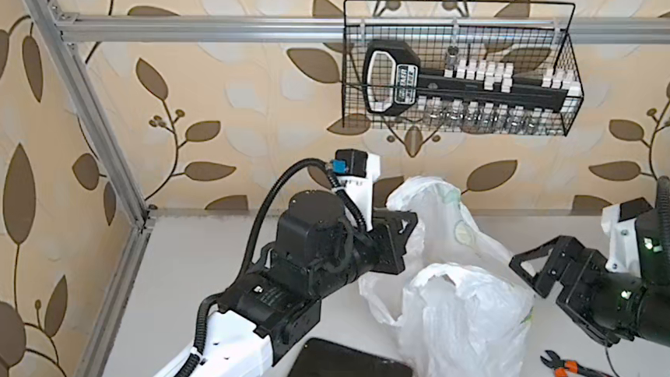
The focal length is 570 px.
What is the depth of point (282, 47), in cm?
98.1
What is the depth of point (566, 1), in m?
0.90
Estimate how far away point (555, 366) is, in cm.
98.3
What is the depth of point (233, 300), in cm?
55.4
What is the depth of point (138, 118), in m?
1.09
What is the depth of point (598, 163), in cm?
114.5
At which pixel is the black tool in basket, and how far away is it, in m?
(393, 82), 0.863 m
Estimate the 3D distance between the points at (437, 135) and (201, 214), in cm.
53.3
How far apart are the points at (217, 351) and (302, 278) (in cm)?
11.1
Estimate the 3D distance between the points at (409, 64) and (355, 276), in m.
0.37
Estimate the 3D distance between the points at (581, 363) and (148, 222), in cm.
93.5
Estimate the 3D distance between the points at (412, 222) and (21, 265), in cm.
61.3
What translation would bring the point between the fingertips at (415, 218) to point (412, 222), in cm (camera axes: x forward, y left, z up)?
-1.1, 0.5, -0.6
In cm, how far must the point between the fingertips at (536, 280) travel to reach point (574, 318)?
8.4
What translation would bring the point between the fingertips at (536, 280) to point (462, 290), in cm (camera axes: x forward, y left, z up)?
0.3, 8.6, -1.2
